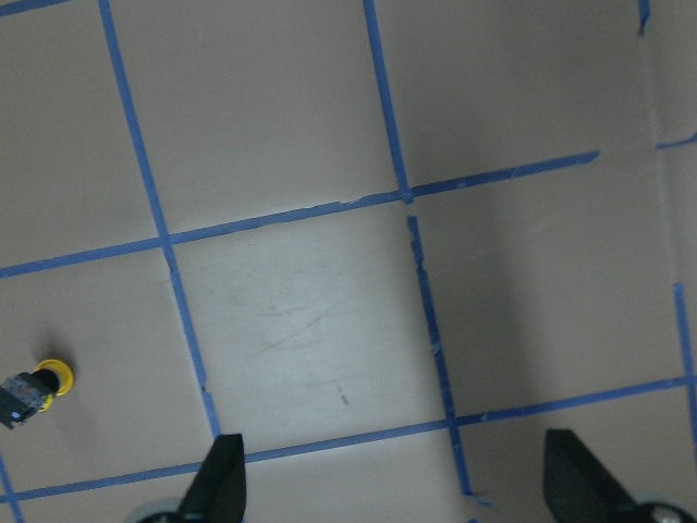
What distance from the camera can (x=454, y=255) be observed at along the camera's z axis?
0.489 m

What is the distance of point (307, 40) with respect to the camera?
46.3 centimetres

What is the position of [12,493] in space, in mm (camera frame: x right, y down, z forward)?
(-369, 252, 542)

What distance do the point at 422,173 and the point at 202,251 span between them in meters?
0.227

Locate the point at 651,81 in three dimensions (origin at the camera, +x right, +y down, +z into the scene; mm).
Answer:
(273, -165, 460)

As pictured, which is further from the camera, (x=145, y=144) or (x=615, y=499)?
(x=145, y=144)

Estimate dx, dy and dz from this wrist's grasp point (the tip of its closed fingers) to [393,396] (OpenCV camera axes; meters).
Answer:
(0.029, 0.079, 0.352)

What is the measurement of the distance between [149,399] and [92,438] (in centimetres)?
7.9

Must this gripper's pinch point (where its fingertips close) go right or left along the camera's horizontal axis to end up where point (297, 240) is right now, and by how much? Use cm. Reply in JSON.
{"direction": "left", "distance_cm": 6.6}

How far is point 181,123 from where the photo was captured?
1.565 ft

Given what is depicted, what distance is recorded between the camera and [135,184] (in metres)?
0.487

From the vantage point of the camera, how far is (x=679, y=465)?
0.517 metres

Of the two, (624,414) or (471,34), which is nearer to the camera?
(471,34)

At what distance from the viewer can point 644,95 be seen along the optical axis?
1.515ft

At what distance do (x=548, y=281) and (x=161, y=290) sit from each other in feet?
1.251

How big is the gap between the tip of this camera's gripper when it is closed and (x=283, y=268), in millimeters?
349

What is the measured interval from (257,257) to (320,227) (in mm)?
69

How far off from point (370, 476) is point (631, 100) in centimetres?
44.7

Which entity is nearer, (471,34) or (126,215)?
(471,34)

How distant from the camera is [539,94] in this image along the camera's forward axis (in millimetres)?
465

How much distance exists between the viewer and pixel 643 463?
1.698 feet

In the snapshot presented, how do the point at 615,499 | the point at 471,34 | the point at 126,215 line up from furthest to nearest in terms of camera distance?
the point at 126,215, the point at 471,34, the point at 615,499

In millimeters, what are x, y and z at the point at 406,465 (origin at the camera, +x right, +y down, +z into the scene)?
(56, 213, 524)

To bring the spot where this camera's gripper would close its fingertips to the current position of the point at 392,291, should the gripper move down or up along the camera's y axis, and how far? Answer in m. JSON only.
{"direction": "up", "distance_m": 0.028}

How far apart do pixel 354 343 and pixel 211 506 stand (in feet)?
1.286

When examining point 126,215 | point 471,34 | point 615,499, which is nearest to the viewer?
point 615,499

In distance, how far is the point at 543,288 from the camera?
0.492 meters
